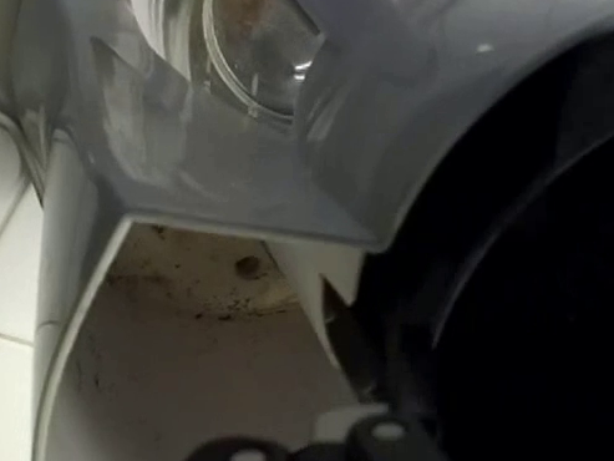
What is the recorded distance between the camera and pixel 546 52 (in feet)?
0.532

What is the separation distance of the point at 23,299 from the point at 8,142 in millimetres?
91

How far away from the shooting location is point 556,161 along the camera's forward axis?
16.1 cm

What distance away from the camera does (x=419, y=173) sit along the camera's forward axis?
0.553 ft

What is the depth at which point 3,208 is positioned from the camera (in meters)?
0.475

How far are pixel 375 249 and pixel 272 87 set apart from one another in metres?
0.265

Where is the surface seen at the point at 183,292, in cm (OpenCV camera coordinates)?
(-5.7, 2.9, 43.7)

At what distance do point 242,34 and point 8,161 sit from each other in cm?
13.8

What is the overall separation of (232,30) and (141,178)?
0.239m

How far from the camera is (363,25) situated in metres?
0.247

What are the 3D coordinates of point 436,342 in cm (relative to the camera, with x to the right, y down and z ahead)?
(2.3, 2.0, 16.1)

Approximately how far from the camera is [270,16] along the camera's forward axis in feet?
1.354

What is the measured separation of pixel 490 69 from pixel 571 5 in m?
0.022

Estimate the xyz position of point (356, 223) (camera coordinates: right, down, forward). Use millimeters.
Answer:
(10, -1, 179)

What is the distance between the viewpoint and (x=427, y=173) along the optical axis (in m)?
0.169

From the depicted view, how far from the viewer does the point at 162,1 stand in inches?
14.69

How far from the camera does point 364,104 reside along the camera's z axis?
208 millimetres
